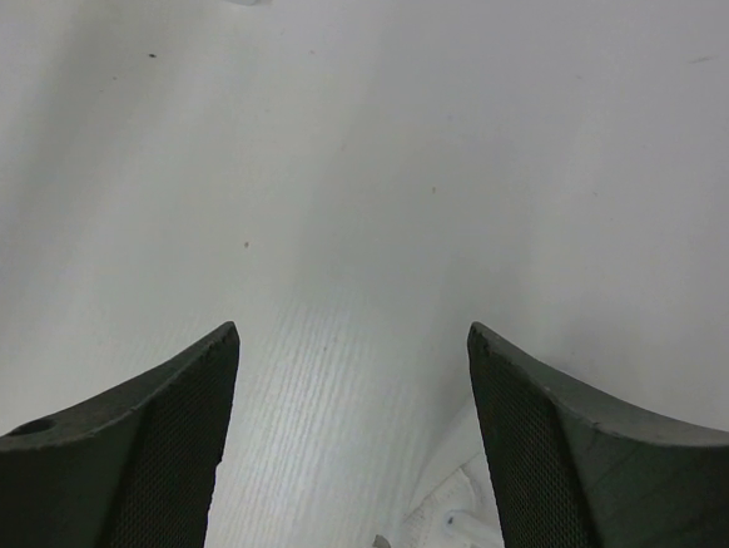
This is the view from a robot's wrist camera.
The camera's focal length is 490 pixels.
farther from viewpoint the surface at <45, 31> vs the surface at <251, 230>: the surface at <45, 31>
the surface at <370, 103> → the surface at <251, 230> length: 110 millimeters
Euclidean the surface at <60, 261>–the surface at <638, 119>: 374 millimeters
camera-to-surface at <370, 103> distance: 308 millimeters
